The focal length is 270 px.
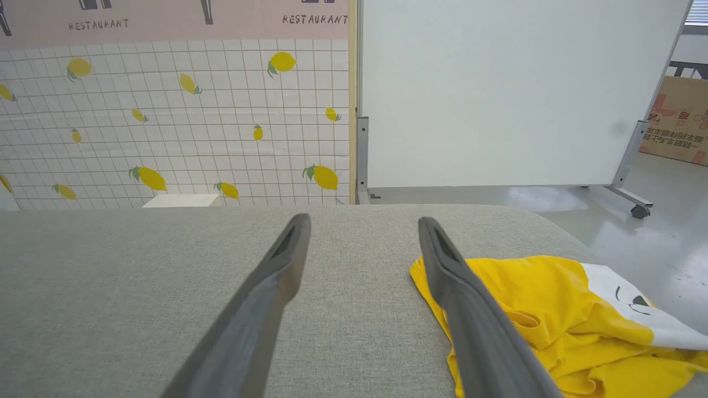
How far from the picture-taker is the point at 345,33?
0.731 m

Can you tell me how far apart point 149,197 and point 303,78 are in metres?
0.688

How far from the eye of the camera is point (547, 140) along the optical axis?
1074 millimetres

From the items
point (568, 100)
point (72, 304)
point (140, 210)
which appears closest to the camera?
point (72, 304)

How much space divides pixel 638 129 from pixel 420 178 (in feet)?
2.949

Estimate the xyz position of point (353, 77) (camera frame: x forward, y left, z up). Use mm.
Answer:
(785, 4, 349)

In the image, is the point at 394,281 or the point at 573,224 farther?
the point at 573,224

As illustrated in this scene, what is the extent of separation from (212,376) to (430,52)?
1050 millimetres

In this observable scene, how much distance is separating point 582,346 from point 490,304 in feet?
0.675

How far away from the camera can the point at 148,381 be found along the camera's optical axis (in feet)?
0.608

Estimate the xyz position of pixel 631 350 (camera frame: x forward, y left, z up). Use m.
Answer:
(0.196, -0.210, -0.116)

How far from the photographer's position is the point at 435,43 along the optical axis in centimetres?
90.1

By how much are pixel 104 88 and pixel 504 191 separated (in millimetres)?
1506

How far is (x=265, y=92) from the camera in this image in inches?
31.22

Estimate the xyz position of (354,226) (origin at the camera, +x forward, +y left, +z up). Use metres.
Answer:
(0.374, 0.000, -0.039)

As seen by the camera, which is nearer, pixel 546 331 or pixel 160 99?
pixel 546 331

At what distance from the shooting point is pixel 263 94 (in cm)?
79.6

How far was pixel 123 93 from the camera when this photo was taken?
2.550 feet

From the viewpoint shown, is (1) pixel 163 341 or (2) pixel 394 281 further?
(2) pixel 394 281

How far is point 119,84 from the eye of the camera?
2.507 ft

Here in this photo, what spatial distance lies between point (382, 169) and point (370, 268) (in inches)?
33.09

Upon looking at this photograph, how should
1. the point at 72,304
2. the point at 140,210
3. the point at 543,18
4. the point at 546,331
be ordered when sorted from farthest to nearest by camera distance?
the point at 543,18 > the point at 140,210 > the point at 72,304 > the point at 546,331

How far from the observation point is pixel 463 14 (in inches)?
34.02
